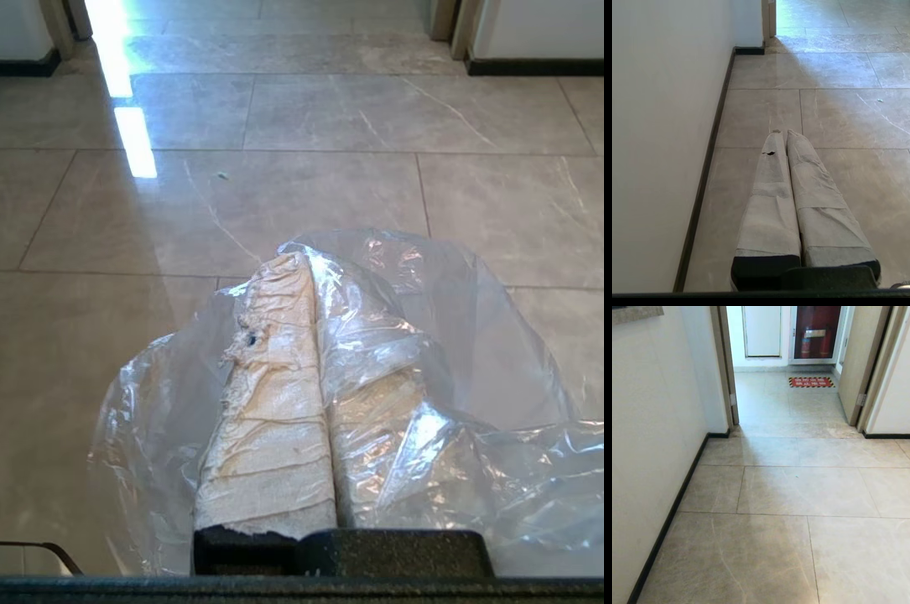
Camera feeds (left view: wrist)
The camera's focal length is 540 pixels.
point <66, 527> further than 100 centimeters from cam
no
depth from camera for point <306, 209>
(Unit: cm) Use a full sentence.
The depth of point <306, 209> is 115.4 centimeters.
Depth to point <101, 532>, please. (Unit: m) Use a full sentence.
Point <101, 532> lies at roughly 0.720 meters from the camera.
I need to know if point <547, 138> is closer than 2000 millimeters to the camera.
yes
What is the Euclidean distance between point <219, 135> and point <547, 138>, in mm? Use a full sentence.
Measured point to point, point <219, 135> and point <547, 138> are 784 millimeters apart.
